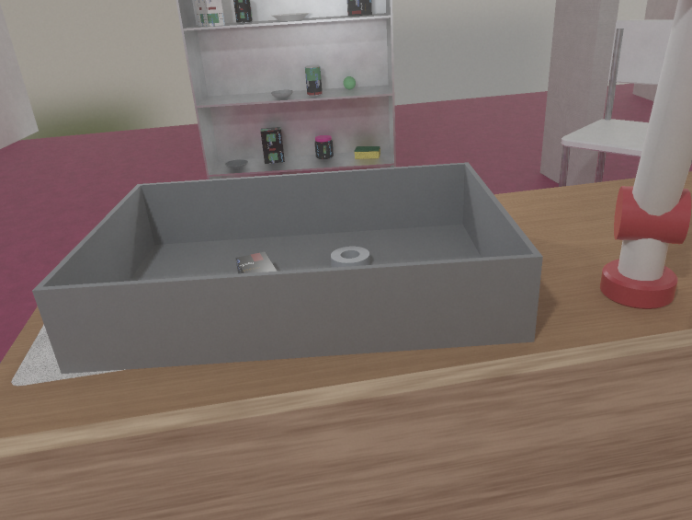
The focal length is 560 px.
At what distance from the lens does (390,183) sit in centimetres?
102.5

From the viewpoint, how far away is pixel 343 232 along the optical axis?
1064 mm

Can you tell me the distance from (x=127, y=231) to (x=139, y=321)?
304 millimetres

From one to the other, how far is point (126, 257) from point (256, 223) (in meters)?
0.239

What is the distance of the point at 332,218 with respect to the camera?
1052 mm

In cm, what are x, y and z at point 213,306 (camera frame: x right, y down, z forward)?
(-15.9, 5.6, 67.8)

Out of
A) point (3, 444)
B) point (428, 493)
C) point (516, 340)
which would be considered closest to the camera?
point (3, 444)

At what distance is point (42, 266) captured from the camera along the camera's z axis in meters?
2.515

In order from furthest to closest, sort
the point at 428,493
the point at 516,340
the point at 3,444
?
1. the point at 516,340
2. the point at 428,493
3. the point at 3,444

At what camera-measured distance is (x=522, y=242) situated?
70.7cm

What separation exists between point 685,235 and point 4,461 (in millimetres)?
761

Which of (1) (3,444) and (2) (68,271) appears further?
(2) (68,271)

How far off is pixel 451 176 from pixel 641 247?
0.367 m

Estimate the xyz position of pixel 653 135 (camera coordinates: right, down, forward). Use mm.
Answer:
(360, -145, 656)

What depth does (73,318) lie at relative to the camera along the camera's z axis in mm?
680

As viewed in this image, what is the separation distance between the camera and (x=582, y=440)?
455 mm

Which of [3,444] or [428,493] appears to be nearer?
[3,444]

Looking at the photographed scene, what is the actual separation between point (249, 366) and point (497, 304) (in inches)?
12.45

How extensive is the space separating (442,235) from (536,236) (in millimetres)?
165

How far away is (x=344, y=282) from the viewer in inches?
26.29

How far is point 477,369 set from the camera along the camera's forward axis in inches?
16.58

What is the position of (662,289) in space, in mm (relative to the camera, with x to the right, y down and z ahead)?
(422, 39, 748)
